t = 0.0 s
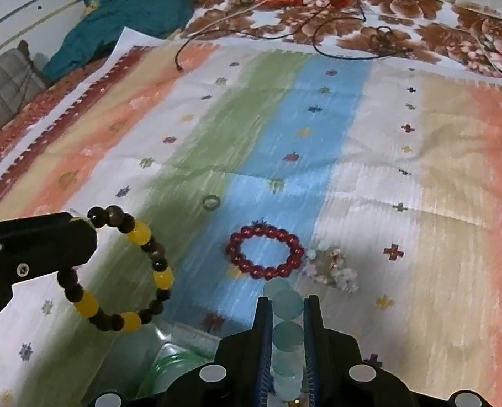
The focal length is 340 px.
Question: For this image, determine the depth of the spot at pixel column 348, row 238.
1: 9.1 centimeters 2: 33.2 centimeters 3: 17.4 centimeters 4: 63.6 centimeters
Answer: 2

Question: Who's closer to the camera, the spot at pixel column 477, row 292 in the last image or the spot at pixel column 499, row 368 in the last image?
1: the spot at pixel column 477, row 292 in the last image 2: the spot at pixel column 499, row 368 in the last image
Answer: 2

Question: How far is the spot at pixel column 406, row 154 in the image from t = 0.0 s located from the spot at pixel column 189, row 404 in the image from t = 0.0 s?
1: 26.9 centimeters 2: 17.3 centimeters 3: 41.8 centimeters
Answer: 3

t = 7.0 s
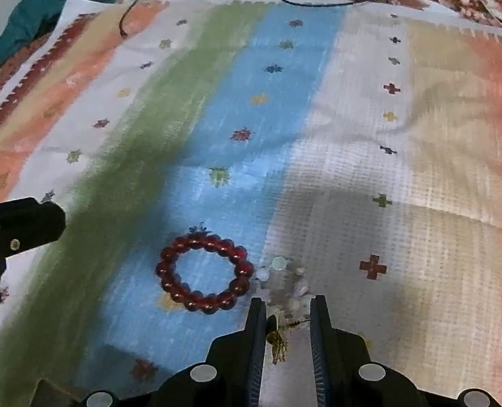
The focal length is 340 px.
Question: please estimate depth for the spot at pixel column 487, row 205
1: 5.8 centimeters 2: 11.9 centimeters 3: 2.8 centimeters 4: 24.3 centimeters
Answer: 4

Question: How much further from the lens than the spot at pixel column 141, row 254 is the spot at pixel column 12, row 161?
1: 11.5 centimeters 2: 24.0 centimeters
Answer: 1

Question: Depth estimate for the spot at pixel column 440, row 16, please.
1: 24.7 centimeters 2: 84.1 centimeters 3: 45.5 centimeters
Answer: 3

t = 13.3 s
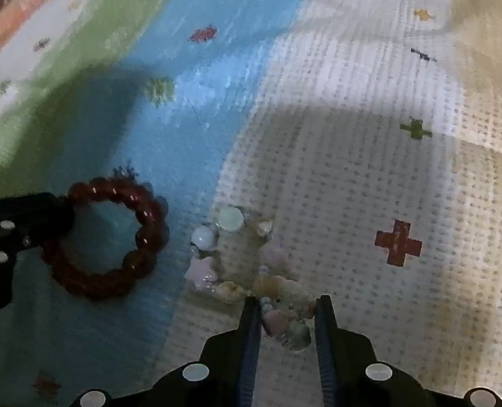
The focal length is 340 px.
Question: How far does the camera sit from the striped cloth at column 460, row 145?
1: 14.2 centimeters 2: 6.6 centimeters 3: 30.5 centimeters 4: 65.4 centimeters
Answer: 1

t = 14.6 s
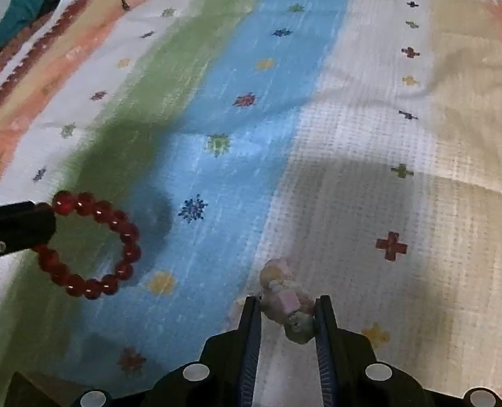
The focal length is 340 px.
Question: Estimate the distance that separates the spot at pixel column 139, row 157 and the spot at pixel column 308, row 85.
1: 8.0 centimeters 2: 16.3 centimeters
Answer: 2

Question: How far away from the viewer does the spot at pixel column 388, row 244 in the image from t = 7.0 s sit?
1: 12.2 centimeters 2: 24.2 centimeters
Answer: 2

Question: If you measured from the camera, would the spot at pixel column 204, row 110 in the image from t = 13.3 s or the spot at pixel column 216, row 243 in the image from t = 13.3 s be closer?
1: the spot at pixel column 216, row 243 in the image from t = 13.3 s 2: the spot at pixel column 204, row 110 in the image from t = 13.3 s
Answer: 1

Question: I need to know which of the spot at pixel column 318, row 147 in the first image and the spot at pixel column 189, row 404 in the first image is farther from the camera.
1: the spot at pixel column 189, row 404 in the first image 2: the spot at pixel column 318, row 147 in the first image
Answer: 2

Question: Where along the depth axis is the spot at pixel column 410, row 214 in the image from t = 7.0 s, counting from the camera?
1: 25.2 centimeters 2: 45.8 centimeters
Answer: 1

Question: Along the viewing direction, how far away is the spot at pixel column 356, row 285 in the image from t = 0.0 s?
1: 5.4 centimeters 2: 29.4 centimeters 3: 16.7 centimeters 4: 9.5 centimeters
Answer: 2

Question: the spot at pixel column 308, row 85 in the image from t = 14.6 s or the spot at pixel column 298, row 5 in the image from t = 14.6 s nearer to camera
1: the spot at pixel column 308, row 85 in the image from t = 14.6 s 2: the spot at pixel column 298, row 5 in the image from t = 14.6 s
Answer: 1

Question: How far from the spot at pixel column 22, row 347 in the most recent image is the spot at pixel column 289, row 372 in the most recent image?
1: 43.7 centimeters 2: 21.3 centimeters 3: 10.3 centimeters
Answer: 2

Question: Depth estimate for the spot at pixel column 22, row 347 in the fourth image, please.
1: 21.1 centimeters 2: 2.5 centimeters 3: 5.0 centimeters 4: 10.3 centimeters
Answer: 1

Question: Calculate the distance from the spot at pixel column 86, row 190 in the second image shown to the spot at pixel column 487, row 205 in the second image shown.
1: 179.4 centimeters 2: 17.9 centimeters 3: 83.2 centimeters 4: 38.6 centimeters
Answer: 4

